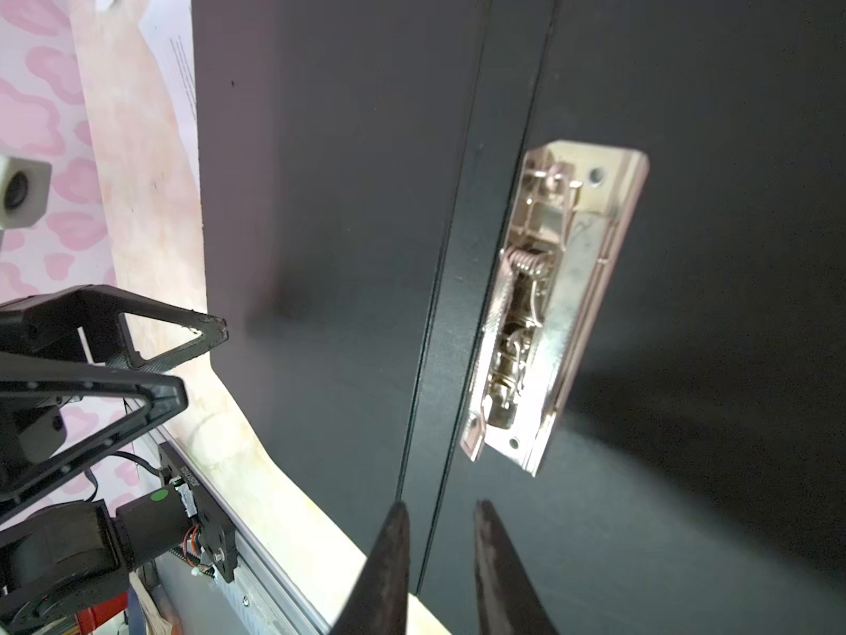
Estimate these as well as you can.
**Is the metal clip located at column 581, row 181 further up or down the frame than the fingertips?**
up

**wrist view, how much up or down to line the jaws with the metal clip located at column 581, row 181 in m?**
up by 0.075 m

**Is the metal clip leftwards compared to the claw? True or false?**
false

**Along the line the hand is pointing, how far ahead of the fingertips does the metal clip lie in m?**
approx. 0.040 m

